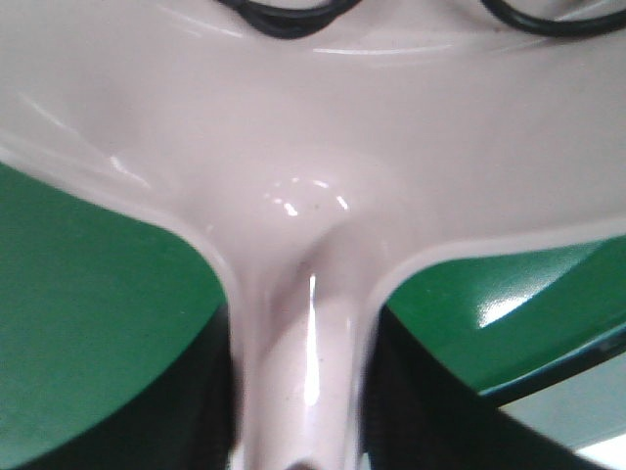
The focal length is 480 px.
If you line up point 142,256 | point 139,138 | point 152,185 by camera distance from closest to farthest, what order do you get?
point 139,138, point 152,185, point 142,256

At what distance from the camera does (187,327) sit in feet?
0.862

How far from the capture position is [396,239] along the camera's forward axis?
13.3 cm

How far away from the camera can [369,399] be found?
0.250ft

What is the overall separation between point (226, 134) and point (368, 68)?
0.044 m

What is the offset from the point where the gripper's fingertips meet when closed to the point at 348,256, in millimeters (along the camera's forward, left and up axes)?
(2, -13, 19)

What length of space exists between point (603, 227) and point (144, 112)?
0.485 ft

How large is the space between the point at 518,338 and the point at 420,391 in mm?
176

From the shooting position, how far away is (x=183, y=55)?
134 mm

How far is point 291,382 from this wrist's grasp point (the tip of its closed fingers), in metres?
0.030

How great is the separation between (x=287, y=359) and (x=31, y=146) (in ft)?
0.505

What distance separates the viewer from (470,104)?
0.409 ft

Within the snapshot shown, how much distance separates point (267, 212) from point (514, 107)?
0.069m

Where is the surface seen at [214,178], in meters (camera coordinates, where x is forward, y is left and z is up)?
(0.142, 0.024, 0.010)

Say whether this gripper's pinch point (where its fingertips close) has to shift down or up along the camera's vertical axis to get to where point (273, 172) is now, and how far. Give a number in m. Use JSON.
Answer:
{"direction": "up", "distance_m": 0.041}

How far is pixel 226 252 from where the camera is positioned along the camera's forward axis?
175 millimetres

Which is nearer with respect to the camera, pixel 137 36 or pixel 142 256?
pixel 137 36

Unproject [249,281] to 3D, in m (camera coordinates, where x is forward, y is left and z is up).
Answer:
(0.122, 0.012, -0.017)

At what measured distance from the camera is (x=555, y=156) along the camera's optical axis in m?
0.130

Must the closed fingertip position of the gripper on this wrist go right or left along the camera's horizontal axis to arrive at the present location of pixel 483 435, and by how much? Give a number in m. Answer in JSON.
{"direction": "right", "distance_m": 0.025}

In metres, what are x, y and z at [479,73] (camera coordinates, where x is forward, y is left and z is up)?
(0.121, -0.046, 0.035)

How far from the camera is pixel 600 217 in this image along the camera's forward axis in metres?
0.146

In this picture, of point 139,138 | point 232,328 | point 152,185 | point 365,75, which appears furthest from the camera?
point 152,185

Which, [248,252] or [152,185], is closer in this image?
[248,252]

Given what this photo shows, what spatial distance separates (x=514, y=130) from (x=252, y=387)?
9.1 centimetres

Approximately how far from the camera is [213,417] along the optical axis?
7.1 cm

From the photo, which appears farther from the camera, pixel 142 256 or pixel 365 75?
pixel 142 256
